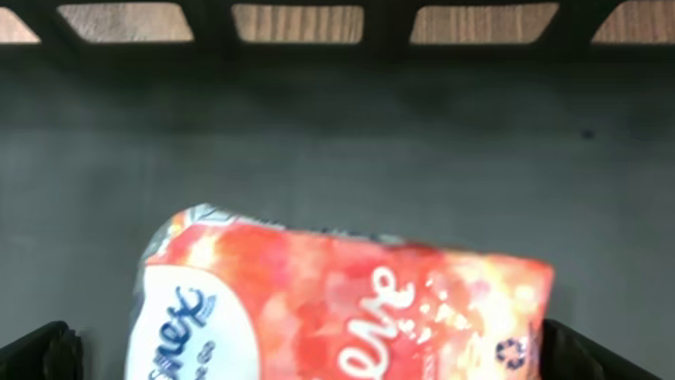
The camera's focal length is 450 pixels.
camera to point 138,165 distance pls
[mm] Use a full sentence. The camera sees point 138,165 at a depth of 114mm.
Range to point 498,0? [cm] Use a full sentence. The camera is separated from point 498,0 by 9.3cm.
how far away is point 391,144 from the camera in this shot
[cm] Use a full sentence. Looking through the camera, point 391,144 is about 11.5cm away.
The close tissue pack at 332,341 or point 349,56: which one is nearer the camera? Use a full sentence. Looking at the close tissue pack at 332,341 and point 349,56, the camera sits closer to the close tissue pack at 332,341.
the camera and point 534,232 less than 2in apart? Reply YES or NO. NO
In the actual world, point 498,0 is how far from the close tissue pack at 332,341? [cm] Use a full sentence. The real-world distance between point 498,0 and the close tissue pack at 332,341 is approximately 7.4cm.
